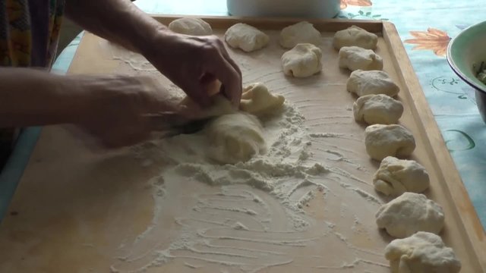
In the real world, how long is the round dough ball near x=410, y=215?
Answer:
3.1 inches.
